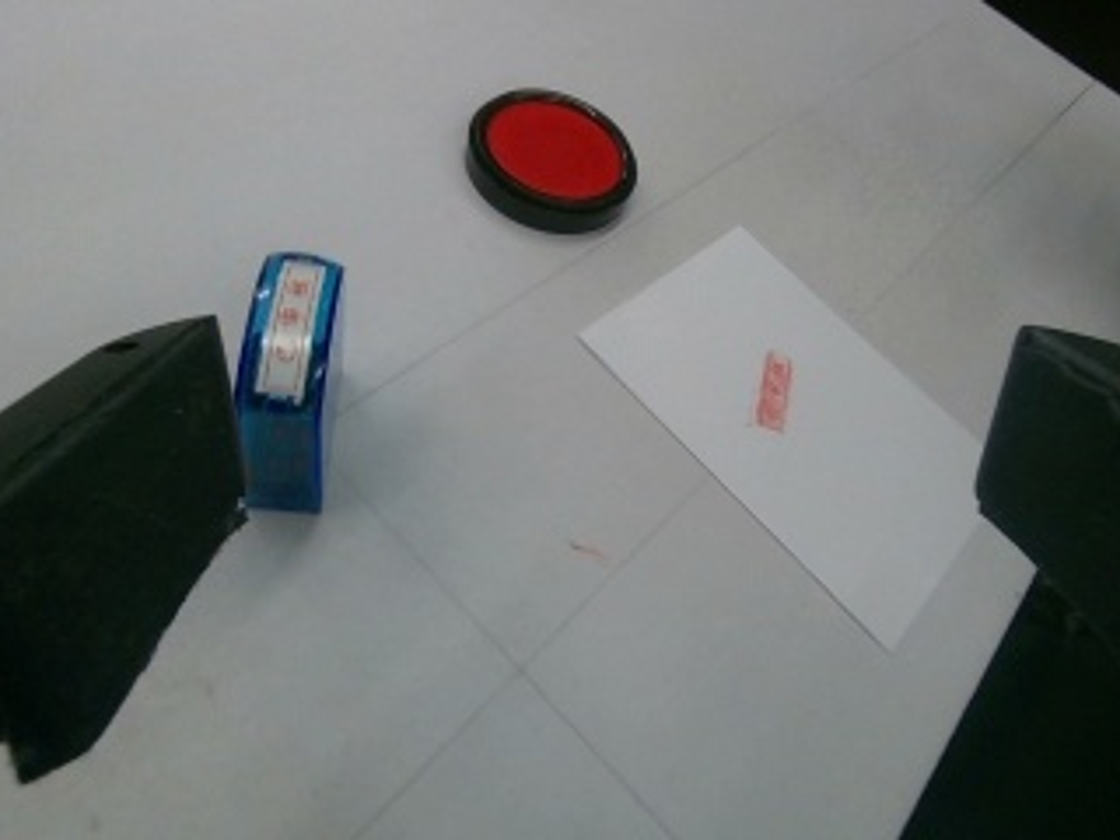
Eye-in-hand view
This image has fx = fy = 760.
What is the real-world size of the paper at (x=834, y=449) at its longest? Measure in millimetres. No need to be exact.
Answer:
145 mm
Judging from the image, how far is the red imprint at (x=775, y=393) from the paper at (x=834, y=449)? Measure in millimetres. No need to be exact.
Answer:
29 mm
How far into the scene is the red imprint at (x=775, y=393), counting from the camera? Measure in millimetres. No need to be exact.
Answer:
279 mm
